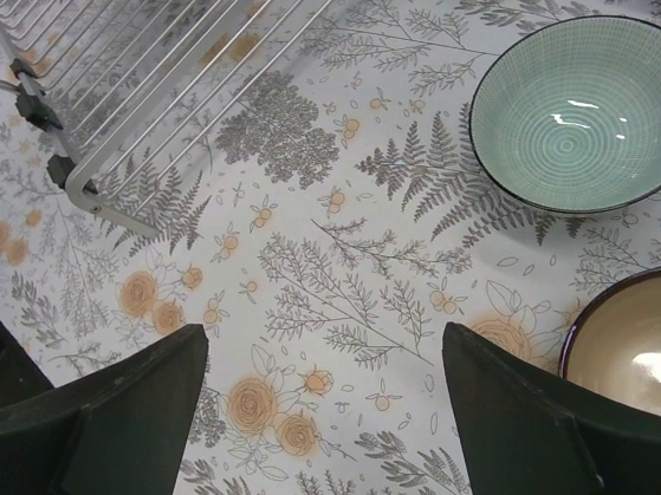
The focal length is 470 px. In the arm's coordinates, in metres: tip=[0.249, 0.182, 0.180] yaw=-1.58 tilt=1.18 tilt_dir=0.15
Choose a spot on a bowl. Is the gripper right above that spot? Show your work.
Bowl: at (589, 112)
Going straight down, the gripper lands at: (423, 371)
Error right in the image ≈ 0.112 m
Error up in the image ≈ 0.145 m
Image right, in the arm's axes = (cos(yaw), sin(yaw)) = (cos(-1.58), sin(-1.58)) = (-0.009, -1.000)
Image up, in the arm's axes = (-sin(yaw), cos(yaw)) = (1.000, -0.009)
Move = error right × image right + error up × image up = 0.112 × (-0.009, -1.000) + 0.145 × (1.000, -0.009) = (0.144, -0.113) m
Target = tip + move = (0.249, 0.182) + (0.144, -0.113) = (0.393, 0.069) m
Length of the move = √(0.144² + (-0.113)²) = 0.183 m
Lined up (within 0.02 m)? 0.183 ≥ 0.02, so no
